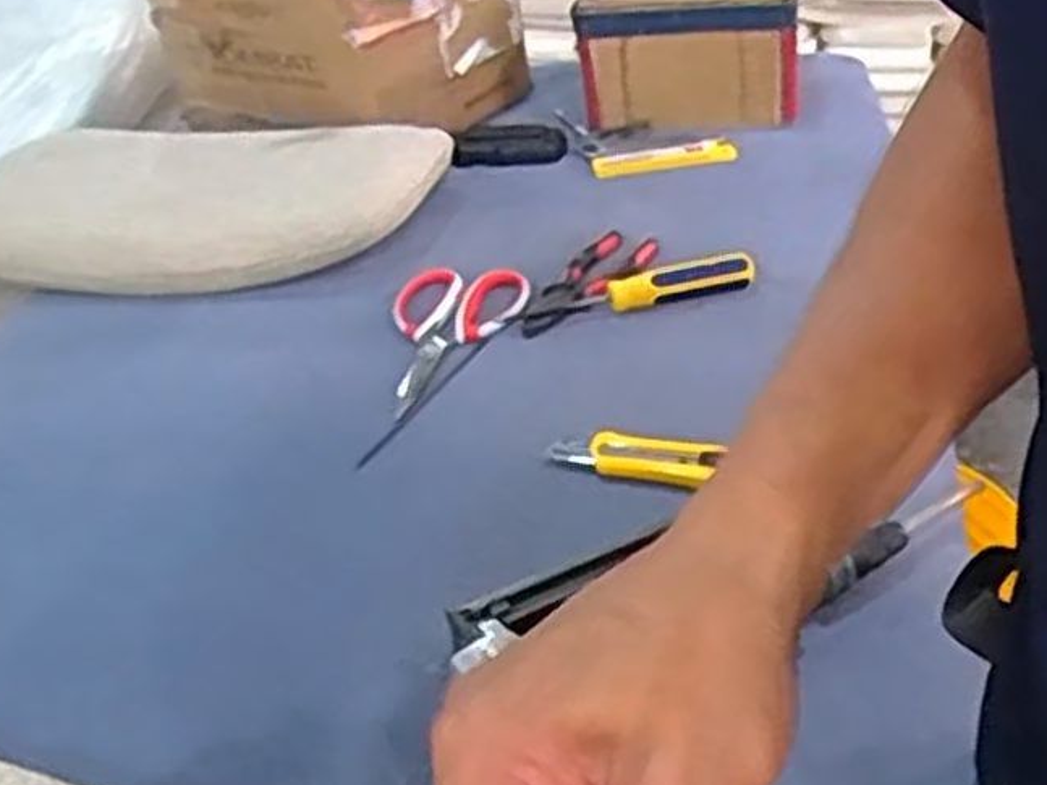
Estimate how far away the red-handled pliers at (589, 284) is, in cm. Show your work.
Edges: (520, 333), (652, 236)
Physical span across the line of sight ~ 13.0 cm
Span in the image = sqrt((652 - 520)**2 + (333 - 236)**2) = 164 px
Focal length ~ 1230 px
Distance from the camera = focal length * physical span / span in the image = 1230 * 13.0 / 164 = 97.5 cm
